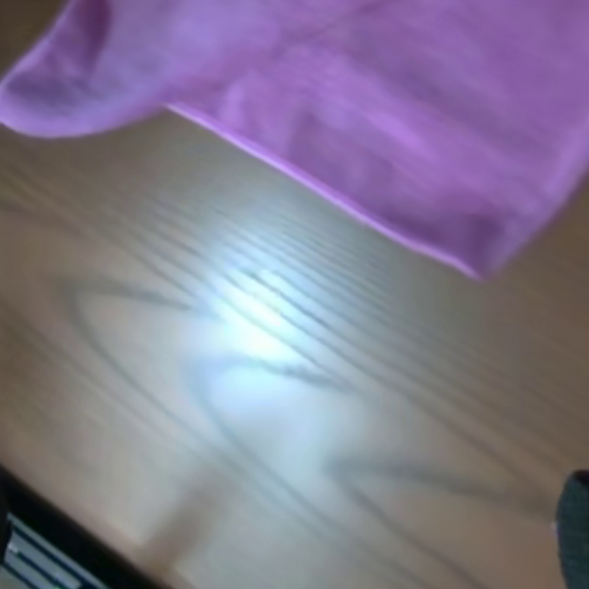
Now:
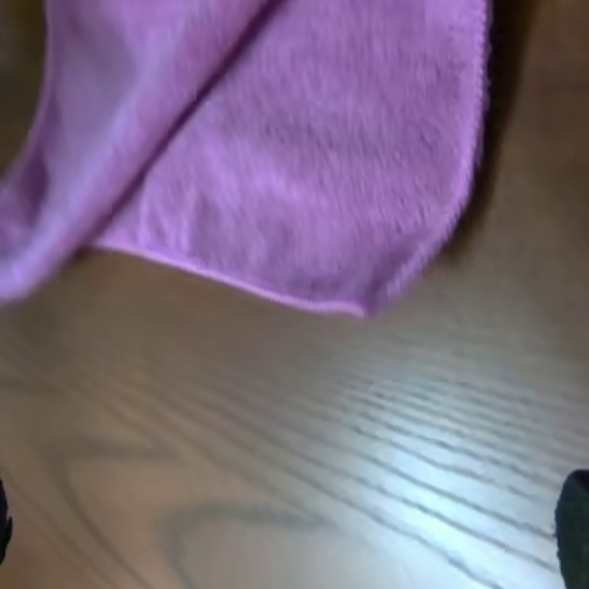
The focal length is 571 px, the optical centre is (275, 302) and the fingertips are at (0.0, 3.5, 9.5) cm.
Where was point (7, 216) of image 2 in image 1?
[63, 49]
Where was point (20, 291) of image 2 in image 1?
[74, 135]
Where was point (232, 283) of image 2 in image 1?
[325, 196]
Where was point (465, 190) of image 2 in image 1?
[563, 199]
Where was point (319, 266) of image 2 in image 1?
[412, 208]
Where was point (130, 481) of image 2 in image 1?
[157, 322]
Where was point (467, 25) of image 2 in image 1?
out of view
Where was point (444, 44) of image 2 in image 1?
[586, 76]
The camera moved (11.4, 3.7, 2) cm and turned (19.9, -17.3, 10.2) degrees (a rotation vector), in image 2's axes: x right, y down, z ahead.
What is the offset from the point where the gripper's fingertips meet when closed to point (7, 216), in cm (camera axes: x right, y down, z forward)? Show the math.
Match in image 1: (63, 49)
Lens distortion: small
Corrected for the turn = (63, 49) rotated by (-19.9, 17.3, -10.2) degrees = (234, 292)
Parallax in x = 234 − 7 = 227 px
Pixels from centre = 234 − 275 = -41 px
Depth = (focal length × move right − pixels from centre × move ahead) ÷ parallax = (571 × 11.4 − (-41) × 2) ÷ 227 = (6509.4 − (-82)) ÷ 227 = 6591.4 ÷ 227 = 29.0 cm
Right of the camera = (x − centre x) × depth ÷ focal length = (7 − 275) × 29.0 ÷ 571 = -13.6 cm
Down from the camera = (y − centre y) × depth ÷ focal length = (216 − 302) × 29.0 ÷ 571 = -4.4 cm
From the fingertips = (right, down, depth) − fingertips = (-13.6, -4.4, 29.0) − (0.0, 3.5, 9.5) = (-13.6, -7.9, 19.5) cm
If I closed now, would that point be between the fingertips? no
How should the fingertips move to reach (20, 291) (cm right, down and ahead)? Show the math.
Match in image 1: (74, 135)
Lens distortion: small
Corrected for the turn = (74, 135) rotated by (-19.9, 17.3, -10.2) degrees = (251, 362)
Parallax in x = 251 − 20 = 231 px
Pixels from centre = 251 − 275 = -24 px
Depth = (focal length × move right − pixels from centre × move ahead) ÷ parallax = (571 × 11.4 − (-24) × 2) ÷ 231 = (6509.4 − (-48)) ÷ 231 = 6557.4 ÷ 231 = 28.4 cm
Right of the camera = (x − centre x) × depth ÷ focal length = (20 − 275) × 28.4 ÷ 571 = -12.7 cm
Down from the camera = (y − centre y) × depth ÷ focal length = (291 − 302) × 28.4 ÷ 571 = -0.5 cm
From the fingertips = (right, down, depth) − fingertips = (-12.7, -0.5, 28.4) − (0.0, 3.5, 9.5) = (-12.7, -4.0, 18.9) cm
If I closed now, would that point be between the fingertips? no
